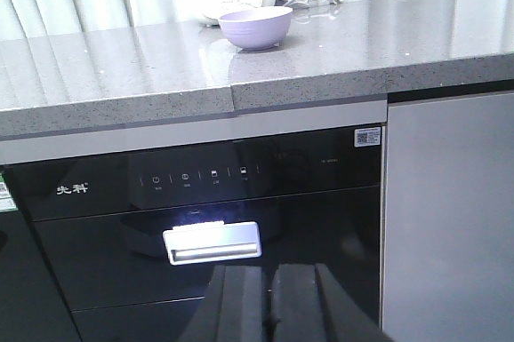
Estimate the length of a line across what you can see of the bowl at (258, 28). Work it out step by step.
Real size ≈ 11.8 cm
Edges: (223, 34), (290, 23)
Size in the image = √((290 - 223)² + (34 - 23)²) = 68 px
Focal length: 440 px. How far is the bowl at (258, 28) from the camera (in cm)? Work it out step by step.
Distance from the camera = focal length × real size / size in the image = 440 × 11.8 / 68 = 76.4 cm
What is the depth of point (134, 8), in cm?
117.6
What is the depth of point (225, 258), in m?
0.78
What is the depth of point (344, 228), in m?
0.76
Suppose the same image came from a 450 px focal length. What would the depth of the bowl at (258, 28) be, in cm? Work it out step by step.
Distance from the camera = focal length × real size / size in the image = 450 × 11.8 / 68 = 78.1 cm
